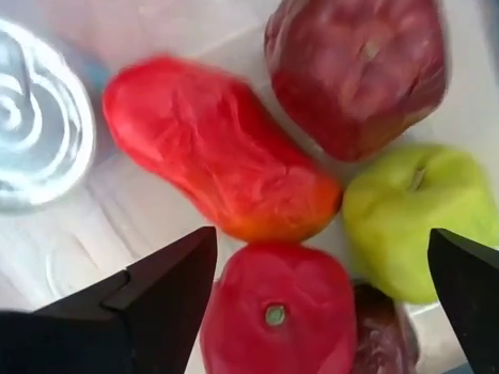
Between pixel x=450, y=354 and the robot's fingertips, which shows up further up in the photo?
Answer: the robot's fingertips
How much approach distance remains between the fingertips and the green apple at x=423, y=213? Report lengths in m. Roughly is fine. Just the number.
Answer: 0.03
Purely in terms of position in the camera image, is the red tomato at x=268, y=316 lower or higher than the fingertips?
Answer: lower
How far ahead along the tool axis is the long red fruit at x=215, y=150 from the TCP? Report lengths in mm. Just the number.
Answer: 39
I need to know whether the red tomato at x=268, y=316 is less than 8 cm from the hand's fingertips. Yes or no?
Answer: yes
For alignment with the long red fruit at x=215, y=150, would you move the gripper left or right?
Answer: left
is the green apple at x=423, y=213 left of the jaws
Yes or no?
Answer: no
